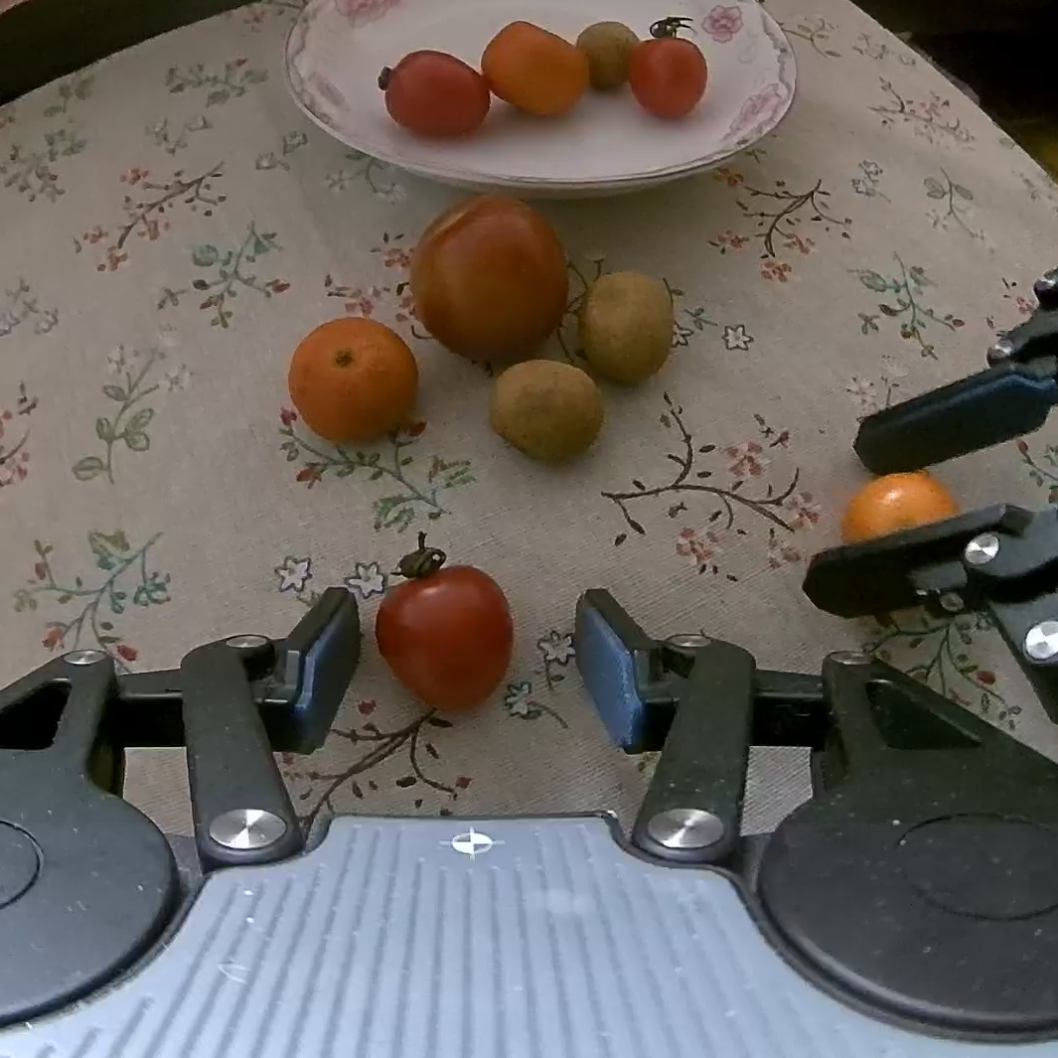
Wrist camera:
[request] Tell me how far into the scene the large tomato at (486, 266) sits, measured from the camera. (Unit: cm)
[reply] 17.8 centimeters.
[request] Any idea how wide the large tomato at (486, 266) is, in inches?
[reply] 1.6 inches.
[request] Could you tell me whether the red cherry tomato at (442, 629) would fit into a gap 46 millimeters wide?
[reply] Yes.
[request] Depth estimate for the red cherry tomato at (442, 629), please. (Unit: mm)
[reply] 144 millimeters.
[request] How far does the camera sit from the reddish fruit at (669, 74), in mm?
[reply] 228 millimeters.
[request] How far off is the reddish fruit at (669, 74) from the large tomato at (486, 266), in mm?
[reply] 116 millimeters.
